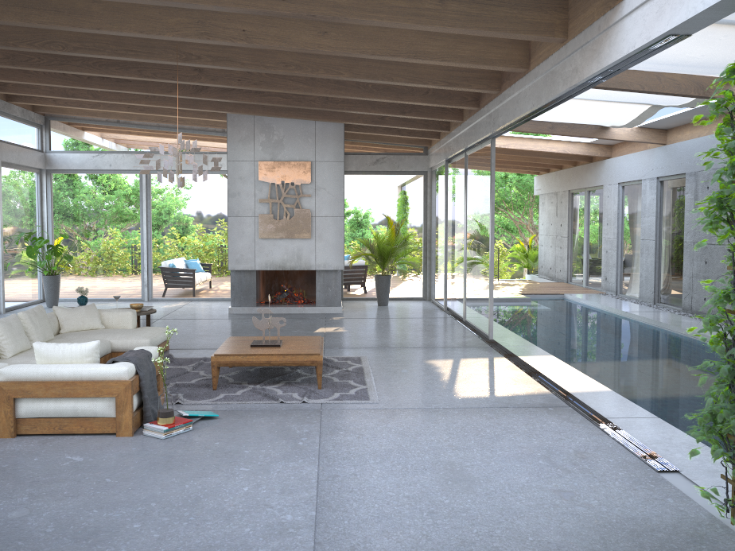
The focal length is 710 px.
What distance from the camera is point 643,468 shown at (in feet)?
15.0

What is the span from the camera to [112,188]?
14282 mm

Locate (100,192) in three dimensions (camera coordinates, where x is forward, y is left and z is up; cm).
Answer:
(1427, 543, 168)

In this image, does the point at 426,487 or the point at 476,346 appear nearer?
the point at 426,487

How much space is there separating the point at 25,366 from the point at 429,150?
33.7 ft

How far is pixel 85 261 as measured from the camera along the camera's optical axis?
47.1 feet

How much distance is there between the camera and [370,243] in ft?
46.2

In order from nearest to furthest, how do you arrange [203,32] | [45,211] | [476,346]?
[203,32] → [476,346] → [45,211]

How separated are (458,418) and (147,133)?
10751 mm

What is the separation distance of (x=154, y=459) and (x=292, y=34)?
14.2 feet

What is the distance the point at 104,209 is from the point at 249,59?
7.45 m

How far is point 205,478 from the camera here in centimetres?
437

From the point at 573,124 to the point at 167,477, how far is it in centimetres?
1110

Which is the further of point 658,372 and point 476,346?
point 476,346

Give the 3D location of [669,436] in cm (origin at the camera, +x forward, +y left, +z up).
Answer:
(529, -225, -120)

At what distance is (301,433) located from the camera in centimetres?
531

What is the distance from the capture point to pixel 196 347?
8981 millimetres

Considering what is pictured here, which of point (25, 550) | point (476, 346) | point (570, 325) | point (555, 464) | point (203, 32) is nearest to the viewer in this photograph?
point (25, 550)

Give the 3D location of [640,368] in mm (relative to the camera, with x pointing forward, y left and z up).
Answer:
(8069, -3108, -1058)

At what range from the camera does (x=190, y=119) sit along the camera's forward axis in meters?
13.7

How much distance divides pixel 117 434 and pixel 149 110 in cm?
870

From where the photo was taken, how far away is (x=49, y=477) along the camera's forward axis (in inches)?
172
